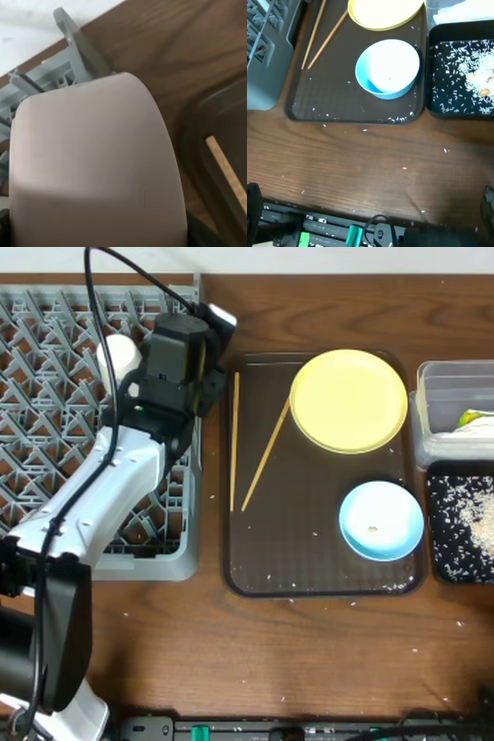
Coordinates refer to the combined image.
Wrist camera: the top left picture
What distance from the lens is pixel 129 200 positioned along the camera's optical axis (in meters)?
0.080

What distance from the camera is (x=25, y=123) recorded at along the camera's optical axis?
90mm

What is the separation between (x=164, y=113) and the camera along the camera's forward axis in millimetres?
272

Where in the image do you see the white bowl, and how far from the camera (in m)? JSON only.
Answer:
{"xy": [89, 169], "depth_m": 0.082}

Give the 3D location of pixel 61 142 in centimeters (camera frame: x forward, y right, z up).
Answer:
(8.5, -1.9, -0.6)

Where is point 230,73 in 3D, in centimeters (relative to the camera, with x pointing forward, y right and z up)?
(26.6, 9.5, 4.4)

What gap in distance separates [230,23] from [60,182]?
266 mm

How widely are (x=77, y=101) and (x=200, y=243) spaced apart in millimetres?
55

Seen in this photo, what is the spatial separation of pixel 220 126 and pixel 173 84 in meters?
0.061

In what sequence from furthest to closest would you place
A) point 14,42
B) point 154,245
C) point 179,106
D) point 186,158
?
point 14,42, point 179,106, point 186,158, point 154,245

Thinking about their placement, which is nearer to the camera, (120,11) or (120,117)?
(120,117)

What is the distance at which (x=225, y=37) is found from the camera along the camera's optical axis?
28.4 cm

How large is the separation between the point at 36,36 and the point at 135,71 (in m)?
0.133

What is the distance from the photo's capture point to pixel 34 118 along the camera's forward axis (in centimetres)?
9.0

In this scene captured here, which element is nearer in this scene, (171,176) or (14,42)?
(171,176)

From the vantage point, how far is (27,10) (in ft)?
0.994

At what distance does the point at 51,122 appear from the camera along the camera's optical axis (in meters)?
0.089

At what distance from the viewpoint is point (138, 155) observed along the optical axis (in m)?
0.085
